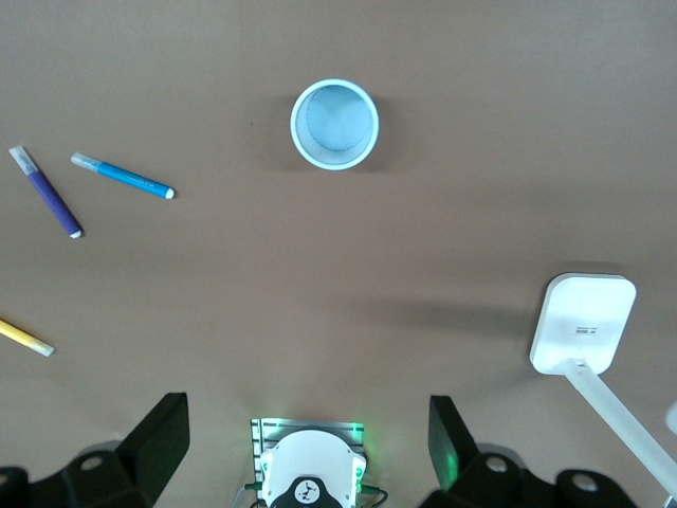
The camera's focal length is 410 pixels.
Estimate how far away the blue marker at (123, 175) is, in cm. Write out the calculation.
Actual span: about 14.2 cm
Endpoints: (72, 156), (174, 195)
Apparent span = sqrt((174 - 72)^2 + (195 - 156)^2) = 109 px
Depth = focal length * actual span / apparent span = 410 * 14.2 / 109 = 53.4 cm
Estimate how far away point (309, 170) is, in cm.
53.5
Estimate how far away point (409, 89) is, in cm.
49.2
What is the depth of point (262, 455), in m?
0.721
